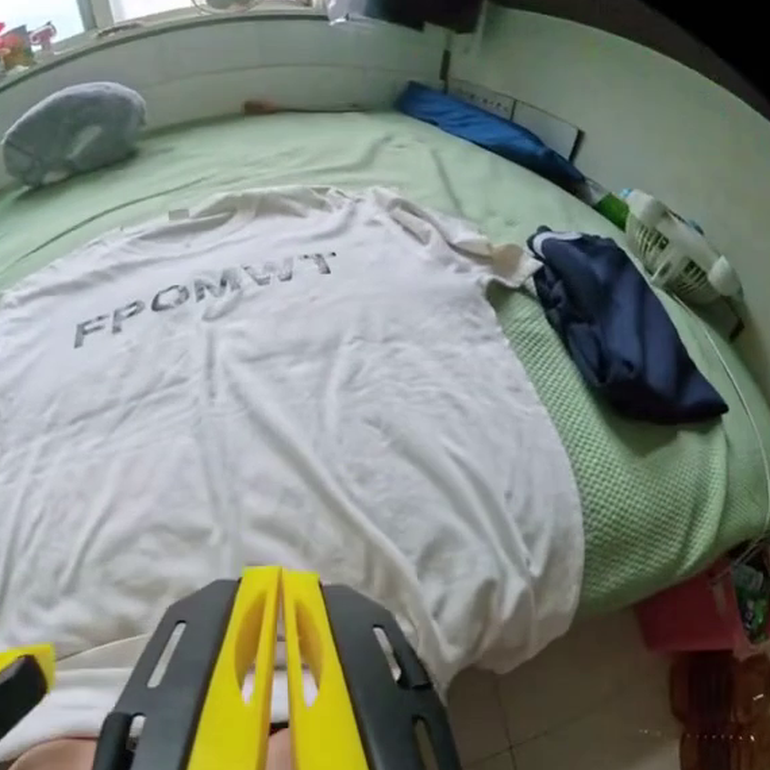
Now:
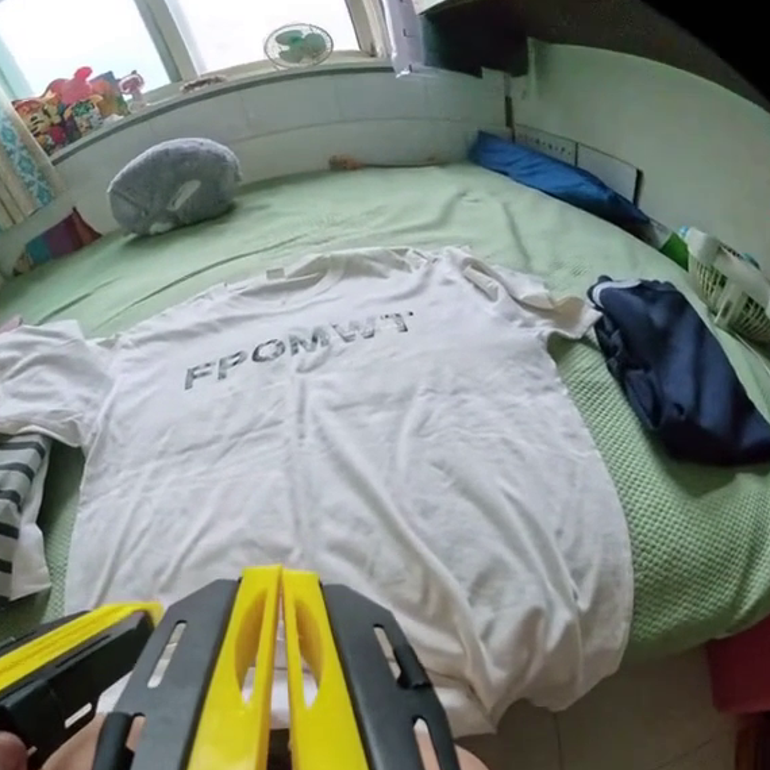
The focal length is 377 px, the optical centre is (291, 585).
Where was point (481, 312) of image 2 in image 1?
[412, 255]
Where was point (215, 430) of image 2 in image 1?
[111, 393]
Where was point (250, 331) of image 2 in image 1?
[149, 278]
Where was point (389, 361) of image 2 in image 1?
[310, 306]
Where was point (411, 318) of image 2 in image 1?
[334, 259]
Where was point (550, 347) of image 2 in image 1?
[489, 295]
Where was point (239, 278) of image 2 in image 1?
[137, 222]
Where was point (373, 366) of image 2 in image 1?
[292, 312]
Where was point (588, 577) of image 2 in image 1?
[540, 542]
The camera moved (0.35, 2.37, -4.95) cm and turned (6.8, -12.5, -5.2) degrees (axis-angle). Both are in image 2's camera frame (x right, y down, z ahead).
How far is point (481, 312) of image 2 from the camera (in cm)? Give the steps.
Same point in image 1: (412, 255)
Lens distortion: too large to triangulate
Estimated depth ≈ 40.1 cm
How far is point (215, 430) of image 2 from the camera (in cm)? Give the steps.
Same point in image 1: (111, 393)
Lens distortion: too large to triangulate
Estimated depth ≈ 45.0 cm
